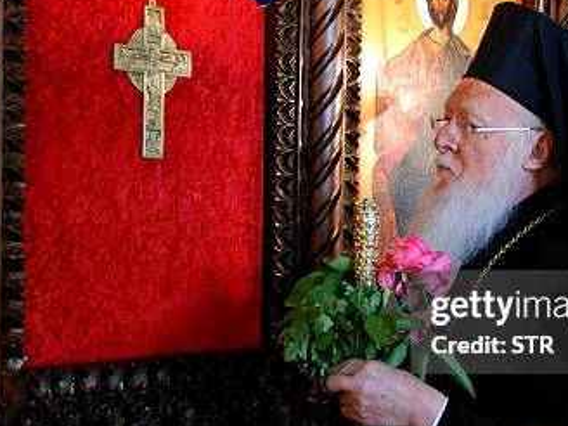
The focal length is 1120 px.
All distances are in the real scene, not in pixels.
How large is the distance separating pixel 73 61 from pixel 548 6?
1.96m

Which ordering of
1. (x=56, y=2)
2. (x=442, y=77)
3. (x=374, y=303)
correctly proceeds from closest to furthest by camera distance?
(x=374, y=303)
(x=56, y=2)
(x=442, y=77)

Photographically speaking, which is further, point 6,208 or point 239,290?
point 239,290

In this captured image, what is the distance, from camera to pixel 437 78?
3.76 meters

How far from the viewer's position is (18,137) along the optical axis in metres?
2.85

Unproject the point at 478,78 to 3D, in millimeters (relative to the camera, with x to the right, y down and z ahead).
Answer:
(466, -321, 2664)

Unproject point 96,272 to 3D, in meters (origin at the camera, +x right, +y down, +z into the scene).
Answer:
(-0.51, 0.16, 3.06)

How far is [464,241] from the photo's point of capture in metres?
2.84

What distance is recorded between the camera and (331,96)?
3.39 metres

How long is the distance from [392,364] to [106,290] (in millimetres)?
961

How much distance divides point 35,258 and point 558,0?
7.46 ft

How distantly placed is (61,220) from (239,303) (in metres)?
0.64

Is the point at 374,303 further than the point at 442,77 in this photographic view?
No

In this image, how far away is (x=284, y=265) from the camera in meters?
3.41

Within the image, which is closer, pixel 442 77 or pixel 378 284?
pixel 378 284

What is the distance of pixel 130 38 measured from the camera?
10.1 feet

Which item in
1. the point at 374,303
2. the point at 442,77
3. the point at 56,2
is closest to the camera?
the point at 374,303

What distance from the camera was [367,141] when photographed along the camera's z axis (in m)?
3.57

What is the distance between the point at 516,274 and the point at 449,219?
0.90 feet

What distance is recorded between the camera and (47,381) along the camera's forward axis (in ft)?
9.71

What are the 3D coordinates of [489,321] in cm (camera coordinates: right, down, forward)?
(49, 26, 266)

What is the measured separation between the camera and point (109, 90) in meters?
3.05

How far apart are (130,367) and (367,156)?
1029mm
